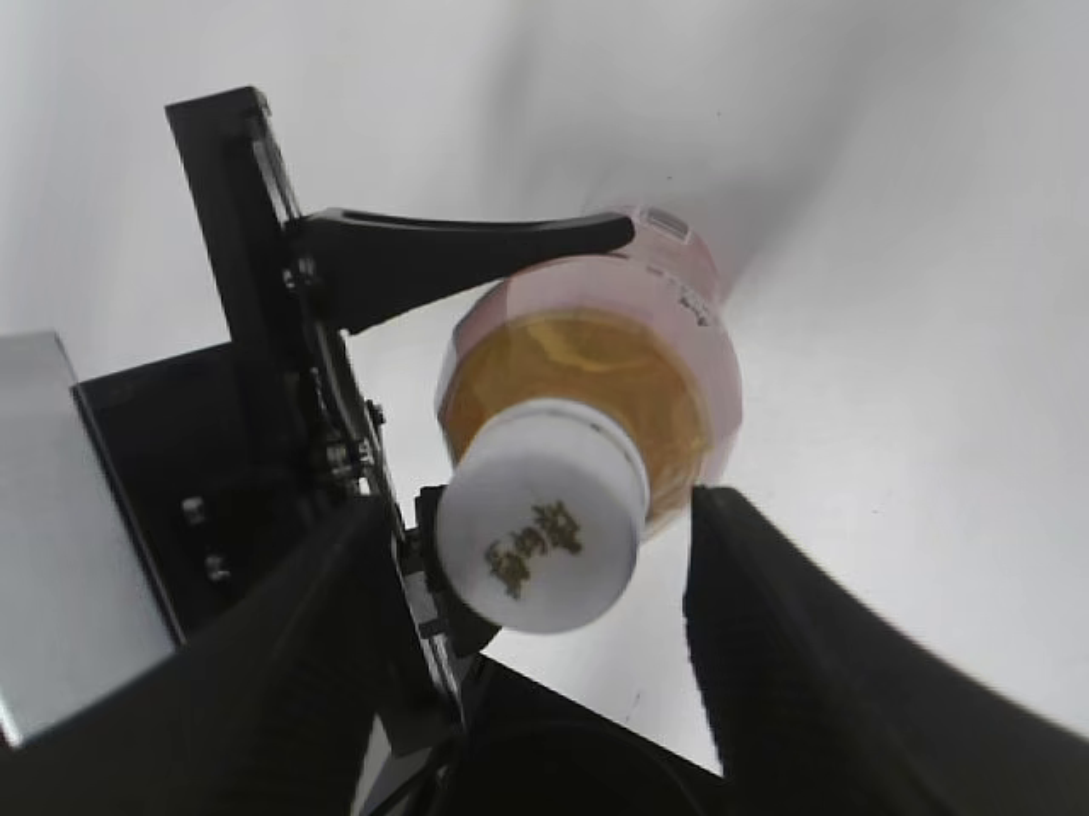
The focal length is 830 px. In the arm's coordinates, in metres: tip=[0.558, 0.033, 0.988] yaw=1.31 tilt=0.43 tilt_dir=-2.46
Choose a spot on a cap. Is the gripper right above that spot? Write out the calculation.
Cap: at (543, 529)
Where the gripper would land: (556, 534)
Error right in the picture ≈ -0.002 m
Error up in the picture ≈ 0.000 m
Picture right, in the arm's axes = (cos(yaw), sin(yaw)) = (cos(1.31), sin(1.31)) = (0.258, 0.966)
Picture up, in the arm's axes = (-sin(yaw), cos(yaw)) = (-0.966, 0.258)
Move = error right * picture right + error up * picture up = -0.002 * (0.258, 0.966) + 0.000 * (-0.966, 0.258) = (-0.001, -0.002) m
Target = tip + move = (0.558, 0.033) + (-0.001, -0.002) = (0.557, 0.031) m
Distance to move = sqrt((-0.001)^2 + (-0.002)^2) = 0.002 m
Lined up (within 0.02 m)? 0.002 < 0.02, so yes
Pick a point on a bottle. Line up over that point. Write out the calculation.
Bottle: at (681, 340)
Where the gripper would land: (556, 534)
Error right in the picture ≈ 0.008 m
Error up in the picture ≈ 0.023 m
Picture right, in the arm's axes = (cos(yaw), sin(yaw)) = (cos(1.31), sin(1.31)) = (0.258, 0.966)
Picture up, in the arm's axes = (-sin(yaw), cos(yaw)) = (-0.966, 0.258)
Move = error right * picture right + error up * picture up = 0.008 * (0.258, 0.966) + 0.023 * (-0.966, 0.258) = (-0.020, 0.014) m
Target = tip + move = (0.558, 0.033) + (-0.020, 0.014) = (0.538, 0.047) m
Distance to move = sqrt((-0.020)^2 + 0.014^2) = 0.024 m
Already lined up (within 0.02 m)? 0.024 >= 0.02, so no
